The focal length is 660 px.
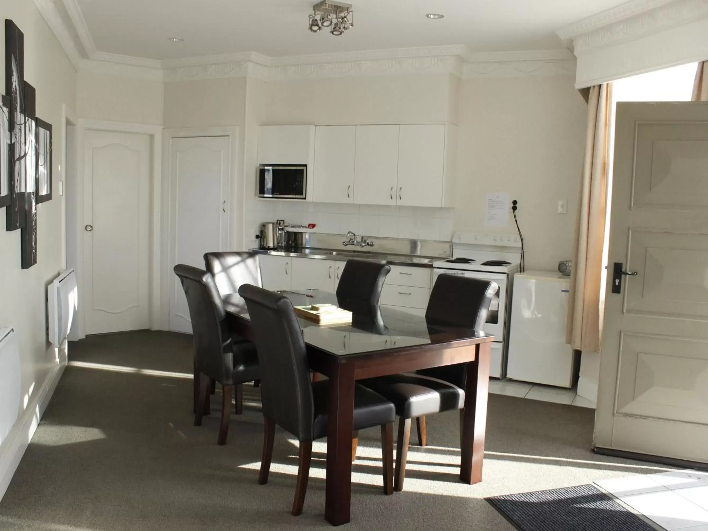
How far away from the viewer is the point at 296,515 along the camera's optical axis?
9.23 ft

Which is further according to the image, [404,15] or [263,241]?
[263,241]

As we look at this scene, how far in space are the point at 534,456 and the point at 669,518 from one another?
0.82 meters

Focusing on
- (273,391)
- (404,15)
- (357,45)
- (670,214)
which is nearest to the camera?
(273,391)

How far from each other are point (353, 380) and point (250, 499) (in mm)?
790

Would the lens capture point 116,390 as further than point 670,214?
Yes

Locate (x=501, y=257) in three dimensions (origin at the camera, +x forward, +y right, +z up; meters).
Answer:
(5.56, 1.25, 0.07)

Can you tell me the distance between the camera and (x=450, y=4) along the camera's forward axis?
13.9 ft

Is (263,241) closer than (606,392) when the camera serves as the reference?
No

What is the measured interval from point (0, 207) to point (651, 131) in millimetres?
3226

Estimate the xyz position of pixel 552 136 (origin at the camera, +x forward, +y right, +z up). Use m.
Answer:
(5.33, 1.61, 1.04)

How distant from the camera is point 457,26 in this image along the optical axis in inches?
187

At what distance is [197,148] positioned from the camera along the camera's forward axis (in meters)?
6.24

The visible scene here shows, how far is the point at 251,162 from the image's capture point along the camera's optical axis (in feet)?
19.9

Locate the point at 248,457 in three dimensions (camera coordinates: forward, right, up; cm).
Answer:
(345, -55, -100)

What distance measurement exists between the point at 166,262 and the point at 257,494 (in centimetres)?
389

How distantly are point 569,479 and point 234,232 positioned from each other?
379 centimetres

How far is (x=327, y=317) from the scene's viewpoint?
3.32m

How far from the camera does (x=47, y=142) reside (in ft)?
14.1

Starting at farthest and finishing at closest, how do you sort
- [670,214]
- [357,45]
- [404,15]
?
[357,45], [404,15], [670,214]

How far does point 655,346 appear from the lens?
11.7ft

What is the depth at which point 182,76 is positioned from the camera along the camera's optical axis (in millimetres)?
6252

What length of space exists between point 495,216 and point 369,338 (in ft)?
9.66
